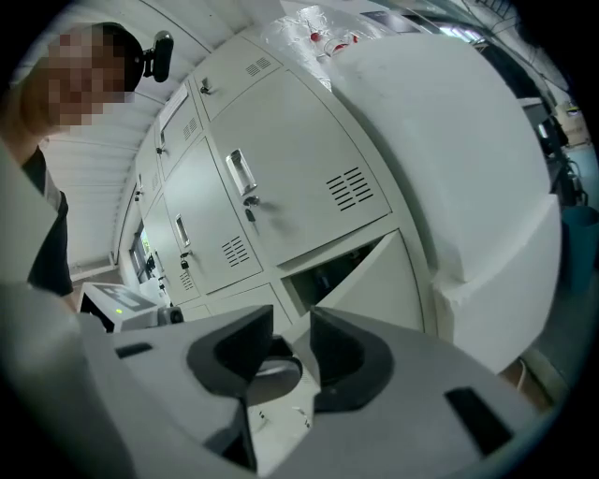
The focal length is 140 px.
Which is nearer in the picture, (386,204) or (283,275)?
(386,204)

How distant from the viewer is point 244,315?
0.09 meters

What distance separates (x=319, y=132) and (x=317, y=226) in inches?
7.30

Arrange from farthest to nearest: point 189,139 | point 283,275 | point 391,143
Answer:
point 189,139
point 283,275
point 391,143

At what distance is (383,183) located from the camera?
218 mm

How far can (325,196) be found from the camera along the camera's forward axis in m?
0.25

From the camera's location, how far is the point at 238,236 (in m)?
0.33

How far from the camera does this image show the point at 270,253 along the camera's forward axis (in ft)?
0.94

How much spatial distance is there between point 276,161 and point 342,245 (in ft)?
0.69

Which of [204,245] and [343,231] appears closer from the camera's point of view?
[343,231]

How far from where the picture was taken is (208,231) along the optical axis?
0.35 metres

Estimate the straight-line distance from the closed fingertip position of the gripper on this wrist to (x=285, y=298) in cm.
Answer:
22.2

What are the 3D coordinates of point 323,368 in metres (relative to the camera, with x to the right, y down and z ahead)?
(0.023, 0.095, 0.081)

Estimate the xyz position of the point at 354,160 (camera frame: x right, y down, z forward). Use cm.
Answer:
(11.2, -14.2, 22.6)

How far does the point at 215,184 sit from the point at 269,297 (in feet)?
1.04

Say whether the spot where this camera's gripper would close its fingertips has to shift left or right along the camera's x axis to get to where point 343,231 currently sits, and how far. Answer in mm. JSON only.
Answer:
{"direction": "right", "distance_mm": 98}

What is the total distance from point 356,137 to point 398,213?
16.0 centimetres

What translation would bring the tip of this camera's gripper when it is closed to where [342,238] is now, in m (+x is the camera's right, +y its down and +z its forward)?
(0.099, -0.054, 0.147)

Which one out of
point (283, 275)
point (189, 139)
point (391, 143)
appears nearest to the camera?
point (391, 143)

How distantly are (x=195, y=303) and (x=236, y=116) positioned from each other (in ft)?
2.02

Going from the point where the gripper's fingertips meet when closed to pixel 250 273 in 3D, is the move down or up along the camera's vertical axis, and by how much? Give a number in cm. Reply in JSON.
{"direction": "down", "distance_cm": 3.2}

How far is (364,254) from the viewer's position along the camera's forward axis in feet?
1.87

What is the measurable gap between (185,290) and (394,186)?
694mm

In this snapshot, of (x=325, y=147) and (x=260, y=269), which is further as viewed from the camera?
(x=260, y=269)

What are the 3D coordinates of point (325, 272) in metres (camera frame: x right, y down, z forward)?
(0.137, 0.144, 0.575)

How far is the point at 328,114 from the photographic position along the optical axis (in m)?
0.22

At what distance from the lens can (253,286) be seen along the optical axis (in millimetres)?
334
